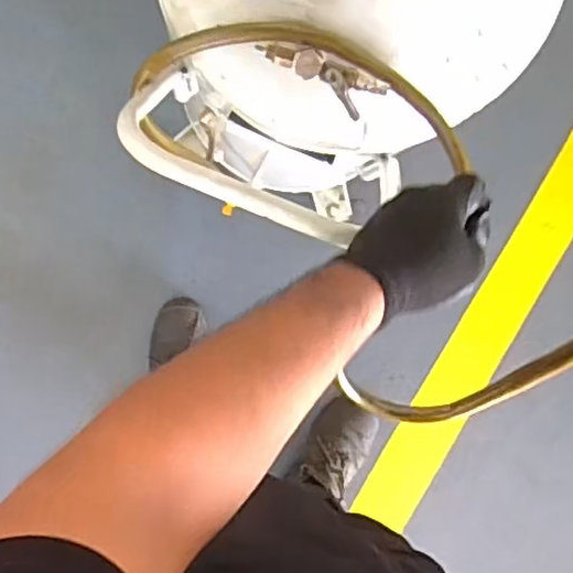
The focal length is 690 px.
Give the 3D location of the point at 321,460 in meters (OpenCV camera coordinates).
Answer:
(0.057, 0.299, 1.217)

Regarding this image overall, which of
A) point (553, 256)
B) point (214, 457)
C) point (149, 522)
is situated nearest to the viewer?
point (149, 522)

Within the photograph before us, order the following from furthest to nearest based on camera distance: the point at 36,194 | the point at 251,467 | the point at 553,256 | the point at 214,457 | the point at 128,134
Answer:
the point at 553,256 > the point at 36,194 > the point at 128,134 > the point at 251,467 > the point at 214,457

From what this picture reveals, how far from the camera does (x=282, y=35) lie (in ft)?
1.96

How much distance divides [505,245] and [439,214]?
969mm

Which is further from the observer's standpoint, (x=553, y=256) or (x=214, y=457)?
(x=553, y=256)

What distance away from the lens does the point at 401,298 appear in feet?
1.56

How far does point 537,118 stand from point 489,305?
0.38 meters

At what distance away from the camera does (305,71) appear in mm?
562

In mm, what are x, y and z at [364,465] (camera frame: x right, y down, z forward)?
(138, 325, 1293)

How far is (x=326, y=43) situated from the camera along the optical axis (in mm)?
592

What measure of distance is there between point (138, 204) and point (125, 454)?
972 millimetres

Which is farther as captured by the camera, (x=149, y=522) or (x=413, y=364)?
(x=413, y=364)

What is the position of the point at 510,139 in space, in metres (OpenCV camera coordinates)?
(0.439, -0.292, 1.412)

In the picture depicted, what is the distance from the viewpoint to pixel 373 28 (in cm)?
58.5

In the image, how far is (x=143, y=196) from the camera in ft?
4.06

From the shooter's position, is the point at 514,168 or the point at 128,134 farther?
the point at 514,168

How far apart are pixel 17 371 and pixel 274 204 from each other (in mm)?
853

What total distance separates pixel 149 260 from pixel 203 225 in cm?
11.9

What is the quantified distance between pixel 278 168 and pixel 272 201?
0.64m

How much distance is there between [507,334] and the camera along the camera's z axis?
4.657 ft

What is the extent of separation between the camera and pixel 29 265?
4.026 feet

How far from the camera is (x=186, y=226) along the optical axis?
1.26 meters
